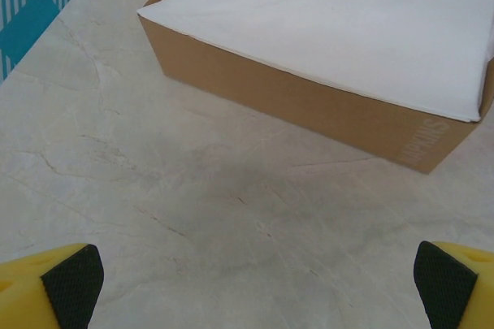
The along-axis distance from the fingertips to the box at [309, 102] works out to 11.1 cm.
In this image, the box at [309, 102] sits on the gripper's right.
